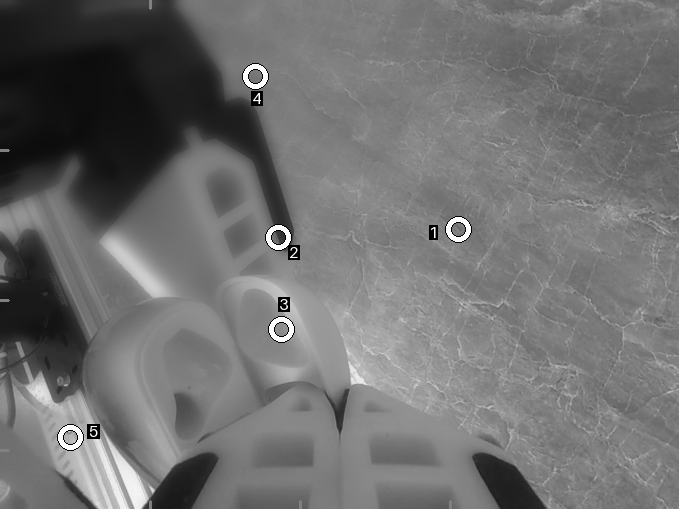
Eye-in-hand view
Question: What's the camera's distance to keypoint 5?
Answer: ~42.2 centimetres

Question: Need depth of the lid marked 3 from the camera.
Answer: ~8.6 centimetres

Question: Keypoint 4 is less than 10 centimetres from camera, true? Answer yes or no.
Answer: no

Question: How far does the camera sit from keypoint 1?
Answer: ~24.8 centimetres

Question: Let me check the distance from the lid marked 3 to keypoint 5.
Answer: ~46.4 centimetres

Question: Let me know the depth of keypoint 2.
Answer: ~10.8 centimetres

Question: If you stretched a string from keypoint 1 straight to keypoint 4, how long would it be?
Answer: ~20.9 centimetres

